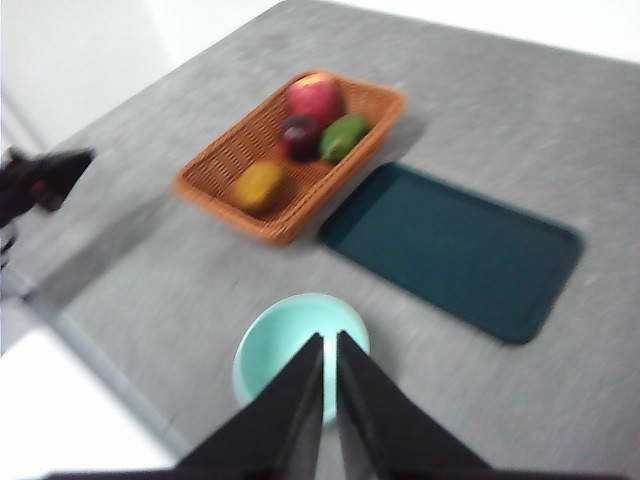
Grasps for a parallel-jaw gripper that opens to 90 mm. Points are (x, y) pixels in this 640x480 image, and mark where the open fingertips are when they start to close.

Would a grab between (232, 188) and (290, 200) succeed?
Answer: Yes

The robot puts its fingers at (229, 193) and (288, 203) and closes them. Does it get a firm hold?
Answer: Yes

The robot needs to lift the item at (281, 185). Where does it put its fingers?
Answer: [[230, 204], [297, 181]]

